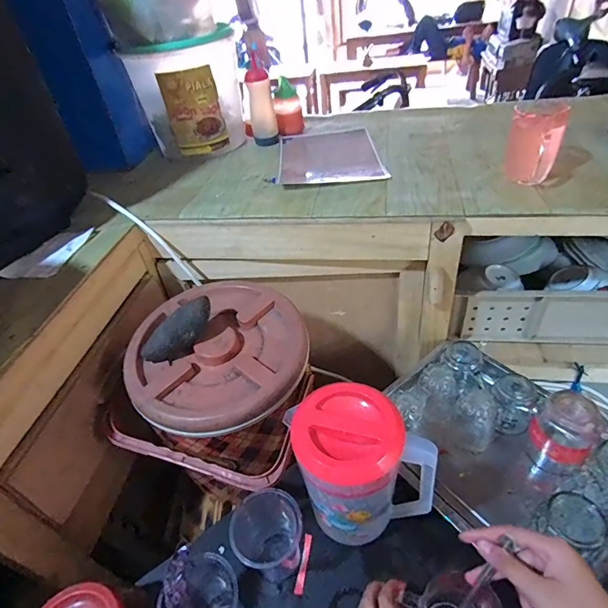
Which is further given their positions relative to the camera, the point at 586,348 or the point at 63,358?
the point at 586,348

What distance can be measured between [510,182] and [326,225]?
0.32m

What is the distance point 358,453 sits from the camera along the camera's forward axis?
1.445ft

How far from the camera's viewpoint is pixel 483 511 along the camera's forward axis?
58.4cm

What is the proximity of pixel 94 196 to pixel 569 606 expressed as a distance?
2.847 feet

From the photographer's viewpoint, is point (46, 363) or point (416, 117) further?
point (416, 117)

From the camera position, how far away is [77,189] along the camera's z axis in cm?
72.8

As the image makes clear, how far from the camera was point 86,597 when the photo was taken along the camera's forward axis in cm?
43.3

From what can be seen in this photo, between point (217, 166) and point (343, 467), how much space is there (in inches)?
27.84

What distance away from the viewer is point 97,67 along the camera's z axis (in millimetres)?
795

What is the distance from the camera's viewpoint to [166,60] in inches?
32.96

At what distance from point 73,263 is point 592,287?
3.061 feet

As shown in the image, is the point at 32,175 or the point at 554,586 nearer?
the point at 554,586

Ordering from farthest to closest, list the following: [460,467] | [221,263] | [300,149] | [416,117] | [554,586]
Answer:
[416,117] > [300,149] > [221,263] > [460,467] > [554,586]

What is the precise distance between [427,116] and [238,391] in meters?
0.82

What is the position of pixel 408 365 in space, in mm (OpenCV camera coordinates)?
(227, 134, 872)

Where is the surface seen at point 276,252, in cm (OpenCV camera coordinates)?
(-4.9, -9.2, 72.0)

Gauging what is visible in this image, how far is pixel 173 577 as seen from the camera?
44.6 centimetres

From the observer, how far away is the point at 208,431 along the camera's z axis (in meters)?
0.51

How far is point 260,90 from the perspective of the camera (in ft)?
2.89

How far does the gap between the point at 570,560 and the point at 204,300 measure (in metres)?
0.50

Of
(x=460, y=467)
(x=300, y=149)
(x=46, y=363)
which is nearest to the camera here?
(x=46, y=363)

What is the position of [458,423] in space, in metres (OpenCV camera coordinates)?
(0.259, 0.200, 0.670)
